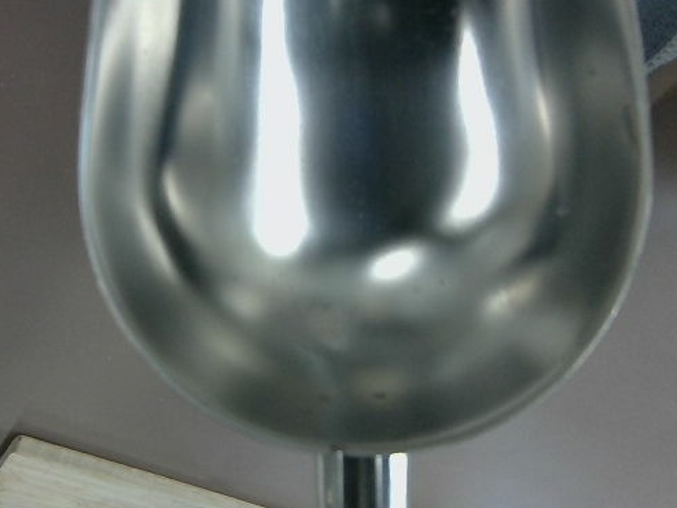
whether the point at <385, 313> is farther from the viewer than the point at <540, 474>
Write 1 for yes and 0 for no. 0
the camera and the point at <348, 295> more than 11 inches apart? Write 1 for yes and 0 for no. 0
Give me the range from the camera to the point at <425, 467>. 21.8 inches
